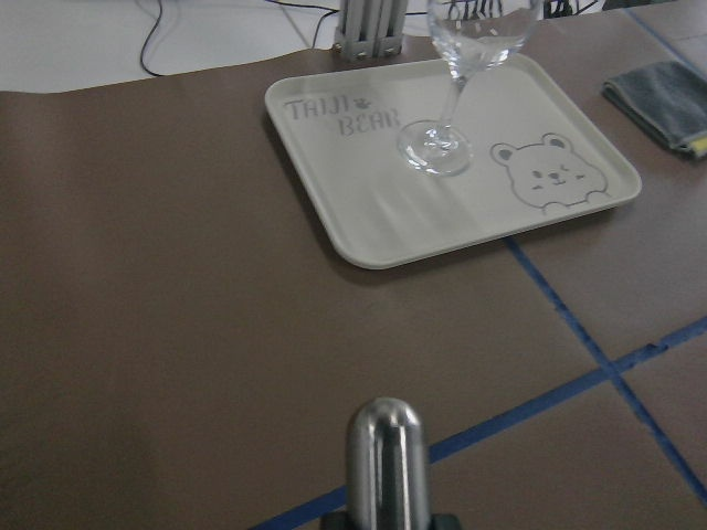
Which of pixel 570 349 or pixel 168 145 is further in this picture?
pixel 168 145

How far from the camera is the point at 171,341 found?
34.0 centimetres

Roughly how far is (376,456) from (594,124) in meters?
0.513

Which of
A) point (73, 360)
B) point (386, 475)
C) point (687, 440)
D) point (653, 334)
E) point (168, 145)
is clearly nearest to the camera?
point (386, 475)

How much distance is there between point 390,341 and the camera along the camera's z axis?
14.30 inches

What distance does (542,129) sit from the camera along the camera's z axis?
20.38 inches

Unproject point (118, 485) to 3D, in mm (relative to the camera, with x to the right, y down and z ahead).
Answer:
(-133, 123, 290)

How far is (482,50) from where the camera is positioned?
37.4cm

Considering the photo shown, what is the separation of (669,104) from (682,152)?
6.2 centimetres

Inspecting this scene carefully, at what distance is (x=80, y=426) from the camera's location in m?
0.304

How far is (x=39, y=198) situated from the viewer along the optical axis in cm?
38.8

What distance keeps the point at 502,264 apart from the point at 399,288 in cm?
9.1

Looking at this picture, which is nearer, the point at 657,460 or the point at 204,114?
the point at 657,460

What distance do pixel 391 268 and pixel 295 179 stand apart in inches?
4.53

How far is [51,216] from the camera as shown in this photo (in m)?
0.380

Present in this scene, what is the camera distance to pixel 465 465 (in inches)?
12.76

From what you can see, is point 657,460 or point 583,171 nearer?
point 657,460

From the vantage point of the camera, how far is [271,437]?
316 mm

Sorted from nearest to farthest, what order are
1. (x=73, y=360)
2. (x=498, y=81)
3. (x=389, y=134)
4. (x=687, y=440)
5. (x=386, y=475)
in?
(x=386, y=475) → (x=73, y=360) → (x=687, y=440) → (x=389, y=134) → (x=498, y=81)

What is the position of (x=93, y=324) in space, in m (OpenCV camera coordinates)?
(-0.172, 0.037, 0.340)

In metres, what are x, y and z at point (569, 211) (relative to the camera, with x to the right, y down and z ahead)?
(0.188, -0.050, 0.448)

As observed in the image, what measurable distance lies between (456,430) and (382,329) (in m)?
0.084

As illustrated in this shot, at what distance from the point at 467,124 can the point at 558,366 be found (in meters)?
0.253
